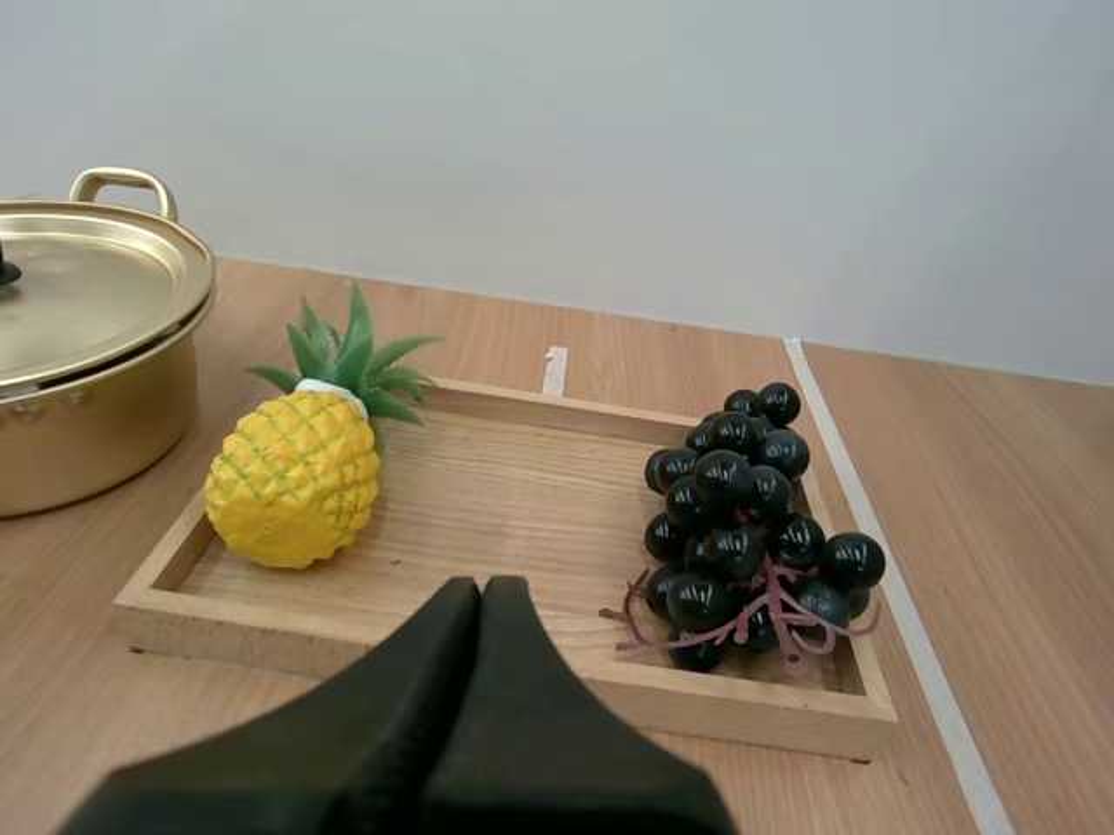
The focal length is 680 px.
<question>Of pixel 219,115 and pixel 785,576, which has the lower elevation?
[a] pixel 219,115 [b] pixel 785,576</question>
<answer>b</answer>
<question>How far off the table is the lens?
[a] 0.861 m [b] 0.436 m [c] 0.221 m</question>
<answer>c</answer>
